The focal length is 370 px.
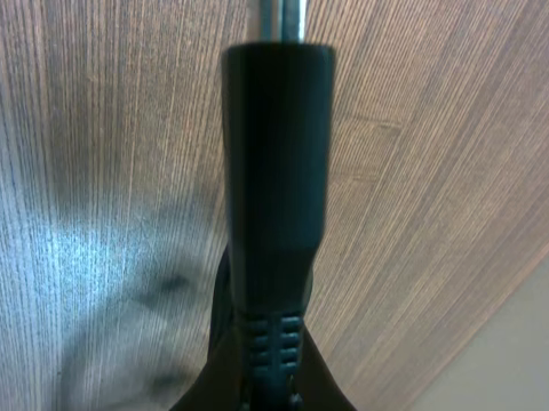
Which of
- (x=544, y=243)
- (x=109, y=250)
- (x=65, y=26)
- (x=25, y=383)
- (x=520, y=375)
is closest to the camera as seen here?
(x=65, y=26)

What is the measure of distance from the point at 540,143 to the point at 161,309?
303 millimetres

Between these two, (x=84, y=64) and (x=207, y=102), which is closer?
(x=84, y=64)

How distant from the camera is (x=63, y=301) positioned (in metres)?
0.208

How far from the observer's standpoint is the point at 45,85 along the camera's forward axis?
0.142 metres

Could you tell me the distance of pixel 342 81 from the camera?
190 mm

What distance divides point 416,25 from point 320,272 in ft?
0.566

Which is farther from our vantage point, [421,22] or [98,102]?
[421,22]

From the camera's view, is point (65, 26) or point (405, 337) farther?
point (405, 337)

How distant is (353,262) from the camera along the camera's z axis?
0.286 metres

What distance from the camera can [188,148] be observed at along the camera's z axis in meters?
0.181

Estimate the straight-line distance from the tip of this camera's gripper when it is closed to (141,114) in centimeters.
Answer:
11.5

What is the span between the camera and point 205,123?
0.578 ft

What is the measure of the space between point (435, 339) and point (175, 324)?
0.328 meters

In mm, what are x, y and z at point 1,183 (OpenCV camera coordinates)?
(-119, -10, 158)

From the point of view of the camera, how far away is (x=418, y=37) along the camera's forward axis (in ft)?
0.623

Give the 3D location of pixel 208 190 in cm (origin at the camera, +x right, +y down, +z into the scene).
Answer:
(-3.5, -0.8, 19.9)

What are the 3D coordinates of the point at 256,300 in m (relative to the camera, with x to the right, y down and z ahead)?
(-0.003, 0.015, 0.057)

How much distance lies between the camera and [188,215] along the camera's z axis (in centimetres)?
20.4

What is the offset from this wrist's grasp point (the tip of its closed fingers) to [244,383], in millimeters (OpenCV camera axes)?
(-3, -3, -30)

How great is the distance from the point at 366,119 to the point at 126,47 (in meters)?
0.128

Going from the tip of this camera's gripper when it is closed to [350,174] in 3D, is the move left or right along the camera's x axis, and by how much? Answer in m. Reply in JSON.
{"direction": "right", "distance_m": 0.049}

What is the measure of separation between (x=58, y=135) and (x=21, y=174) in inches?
1.00

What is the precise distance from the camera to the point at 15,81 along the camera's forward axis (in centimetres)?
13.8

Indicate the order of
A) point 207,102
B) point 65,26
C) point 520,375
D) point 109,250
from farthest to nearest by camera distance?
point 520,375
point 109,250
point 207,102
point 65,26

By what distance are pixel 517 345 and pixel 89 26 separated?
1.694ft

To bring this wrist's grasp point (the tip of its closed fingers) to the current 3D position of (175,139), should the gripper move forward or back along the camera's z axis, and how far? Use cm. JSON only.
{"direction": "forward", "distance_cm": 8.0}
